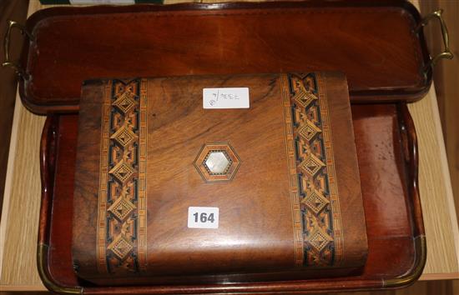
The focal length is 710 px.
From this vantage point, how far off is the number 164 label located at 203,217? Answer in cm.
In camera coordinates, the number 164 label located at 203,217 has a depth of 73.1 cm.

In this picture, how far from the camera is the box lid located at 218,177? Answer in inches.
The box lid located at 218,177 appears at a camera distance of 29.3 in.

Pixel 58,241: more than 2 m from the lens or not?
no

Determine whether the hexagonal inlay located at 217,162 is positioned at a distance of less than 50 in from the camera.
yes

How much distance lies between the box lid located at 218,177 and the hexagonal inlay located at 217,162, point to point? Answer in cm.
The real-world distance between the box lid located at 218,177 and the hexagonal inlay located at 217,162 is approximately 1.7 cm.

